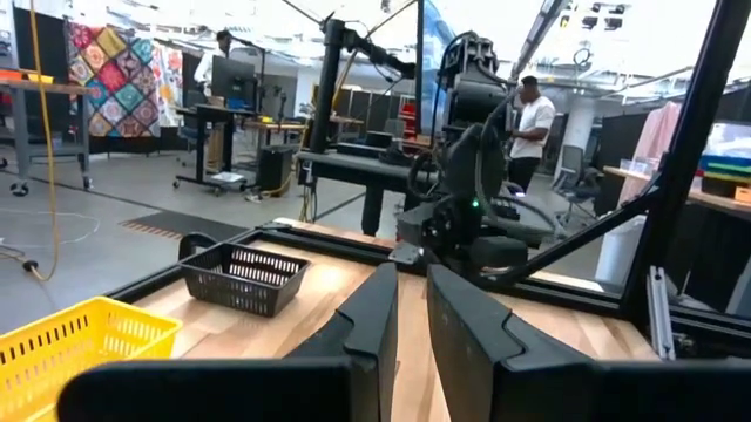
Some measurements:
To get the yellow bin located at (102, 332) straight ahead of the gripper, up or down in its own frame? Down
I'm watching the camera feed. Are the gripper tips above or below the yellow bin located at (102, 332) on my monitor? Above
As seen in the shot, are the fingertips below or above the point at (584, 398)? Above
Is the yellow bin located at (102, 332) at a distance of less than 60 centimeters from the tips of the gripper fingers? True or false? True
